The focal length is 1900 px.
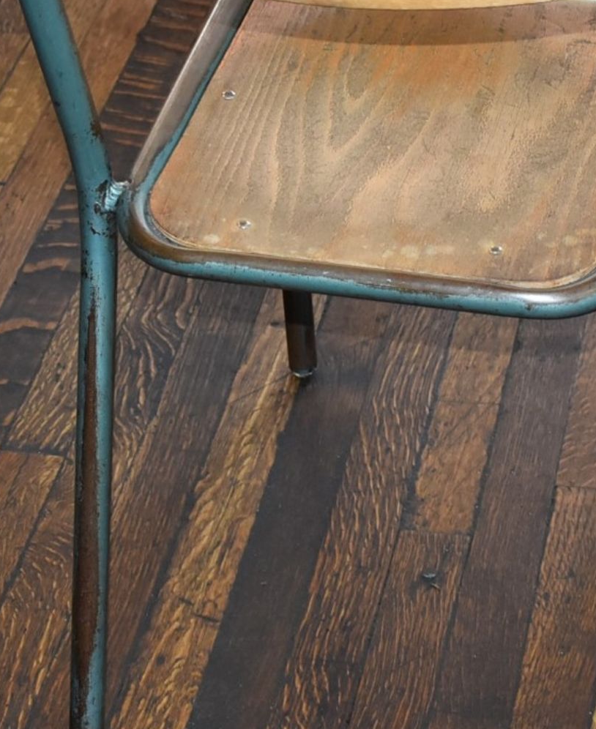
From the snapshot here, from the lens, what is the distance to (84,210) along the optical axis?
4.22 ft

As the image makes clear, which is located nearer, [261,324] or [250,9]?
[250,9]

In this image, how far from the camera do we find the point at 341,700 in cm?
152

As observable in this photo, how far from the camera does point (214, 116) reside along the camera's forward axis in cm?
133

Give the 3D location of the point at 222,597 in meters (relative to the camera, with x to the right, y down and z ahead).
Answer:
(-0.06, 0.19, 1.61)

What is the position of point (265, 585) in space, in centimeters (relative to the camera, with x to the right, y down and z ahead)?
(-3, 19, 162)

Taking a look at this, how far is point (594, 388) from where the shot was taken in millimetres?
1766

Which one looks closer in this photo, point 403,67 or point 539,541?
point 403,67

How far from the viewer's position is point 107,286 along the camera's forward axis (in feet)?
4.28

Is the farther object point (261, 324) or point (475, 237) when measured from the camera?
point (261, 324)

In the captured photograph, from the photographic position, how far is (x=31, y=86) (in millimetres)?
2185

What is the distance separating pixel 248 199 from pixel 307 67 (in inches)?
6.1

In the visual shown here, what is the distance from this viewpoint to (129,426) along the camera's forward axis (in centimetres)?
177

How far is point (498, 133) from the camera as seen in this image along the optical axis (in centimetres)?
130

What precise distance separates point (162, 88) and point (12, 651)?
81 cm

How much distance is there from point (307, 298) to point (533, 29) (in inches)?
16.6

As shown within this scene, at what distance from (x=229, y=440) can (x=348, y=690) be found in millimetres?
306

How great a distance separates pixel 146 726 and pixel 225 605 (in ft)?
0.43

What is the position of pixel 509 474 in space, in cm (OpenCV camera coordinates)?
(19, 10, 169)

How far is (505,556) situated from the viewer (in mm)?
1620

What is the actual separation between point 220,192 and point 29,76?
0.99 meters
